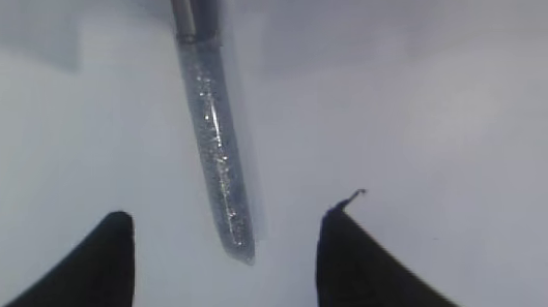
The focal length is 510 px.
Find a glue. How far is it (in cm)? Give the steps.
Position in the image: (211, 140)
Edge pixels: (188, 105), (228, 98)
Apparent span = √((228 - 188)² + (105 - 98)²) = 41 px
Physical span ≈ 1.6 cm
Distance = focal length × physical span / apparent span = 510 × 1.6 / 41 = 19.9 cm
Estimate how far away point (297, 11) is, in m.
0.19
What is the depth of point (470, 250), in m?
0.25
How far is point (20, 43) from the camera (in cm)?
17.2
